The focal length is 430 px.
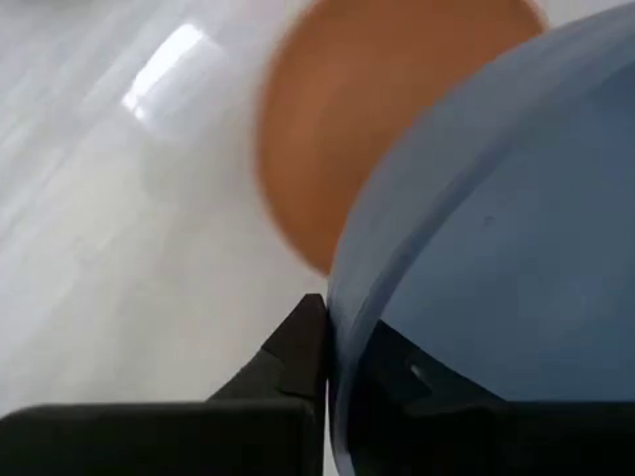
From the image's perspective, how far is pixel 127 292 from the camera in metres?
0.263

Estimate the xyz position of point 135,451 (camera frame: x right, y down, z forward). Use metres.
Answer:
(-0.015, 0.018, 0.035)

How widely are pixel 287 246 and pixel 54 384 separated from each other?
0.176m

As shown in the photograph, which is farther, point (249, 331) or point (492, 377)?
point (249, 331)

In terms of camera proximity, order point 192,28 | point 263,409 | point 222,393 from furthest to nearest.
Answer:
point 192,28 > point 222,393 > point 263,409

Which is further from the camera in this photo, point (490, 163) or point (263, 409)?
point (490, 163)

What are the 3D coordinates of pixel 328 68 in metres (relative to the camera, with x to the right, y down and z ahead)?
(0.006, -0.094, 0.238)

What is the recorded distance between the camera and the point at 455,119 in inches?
3.32

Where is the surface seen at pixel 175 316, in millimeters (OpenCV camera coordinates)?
(-94, 52, 275)

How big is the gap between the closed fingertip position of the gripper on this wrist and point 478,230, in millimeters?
51

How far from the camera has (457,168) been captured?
70mm

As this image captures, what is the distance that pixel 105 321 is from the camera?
0.864 feet

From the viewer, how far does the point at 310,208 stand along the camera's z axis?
25.6 centimetres

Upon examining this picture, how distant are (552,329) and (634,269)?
31mm

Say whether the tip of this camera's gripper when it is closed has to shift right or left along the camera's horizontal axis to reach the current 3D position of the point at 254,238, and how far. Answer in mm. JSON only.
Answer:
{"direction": "left", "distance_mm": 43}

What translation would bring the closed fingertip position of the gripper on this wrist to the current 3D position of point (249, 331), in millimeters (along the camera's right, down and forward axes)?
(-50, 44, 183)

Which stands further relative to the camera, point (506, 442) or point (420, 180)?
point (420, 180)

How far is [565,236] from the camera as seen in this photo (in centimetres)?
13.3

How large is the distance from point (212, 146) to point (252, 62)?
0.053m

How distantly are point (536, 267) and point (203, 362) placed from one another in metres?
0.225

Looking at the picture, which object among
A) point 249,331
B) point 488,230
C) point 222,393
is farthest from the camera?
point 249,331

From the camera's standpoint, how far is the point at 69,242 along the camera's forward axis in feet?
0.807

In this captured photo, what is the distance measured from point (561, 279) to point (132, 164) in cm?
21.9

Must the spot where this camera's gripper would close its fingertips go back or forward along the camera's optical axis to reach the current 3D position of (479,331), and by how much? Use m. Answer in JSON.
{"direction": "forward", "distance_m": 0.027}

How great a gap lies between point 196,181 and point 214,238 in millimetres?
38

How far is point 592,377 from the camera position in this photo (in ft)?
0.480

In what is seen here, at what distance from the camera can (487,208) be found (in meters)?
0.123
